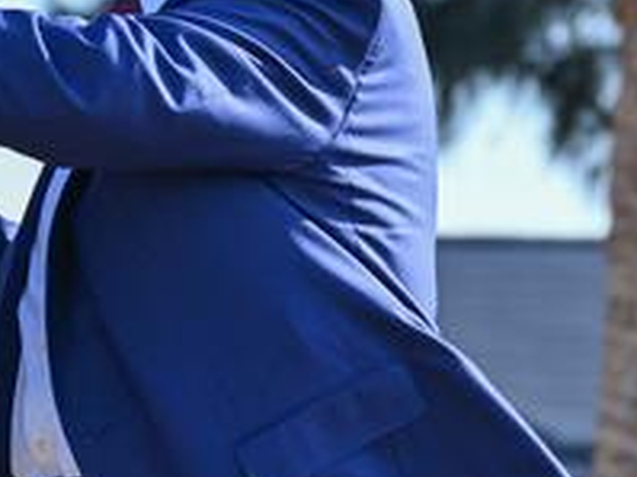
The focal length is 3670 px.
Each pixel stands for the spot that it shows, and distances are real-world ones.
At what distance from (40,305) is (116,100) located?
39 cm

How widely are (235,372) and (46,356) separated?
268 millimetres

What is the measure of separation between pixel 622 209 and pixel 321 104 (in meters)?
8.69

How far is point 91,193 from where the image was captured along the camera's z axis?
4114mm

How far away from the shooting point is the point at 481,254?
32.5m

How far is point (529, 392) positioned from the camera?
30.2 meters

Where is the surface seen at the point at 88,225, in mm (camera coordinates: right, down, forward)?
(-256, -14, 4087)

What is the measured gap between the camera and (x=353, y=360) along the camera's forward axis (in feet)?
12.9

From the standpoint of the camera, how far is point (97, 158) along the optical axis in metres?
3.87

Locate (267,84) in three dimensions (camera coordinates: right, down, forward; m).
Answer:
(-0.05, -0.16, 3.93)

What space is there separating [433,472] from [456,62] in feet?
86.8

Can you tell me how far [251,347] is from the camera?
3922mm

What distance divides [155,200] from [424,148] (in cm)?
36

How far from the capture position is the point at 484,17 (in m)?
30.2

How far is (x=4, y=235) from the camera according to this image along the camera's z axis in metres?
4.62

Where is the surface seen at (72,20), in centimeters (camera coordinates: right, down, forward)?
(-27, -23, 395)

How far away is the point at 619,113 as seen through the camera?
1268cm

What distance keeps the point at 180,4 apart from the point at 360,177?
10.9 inches
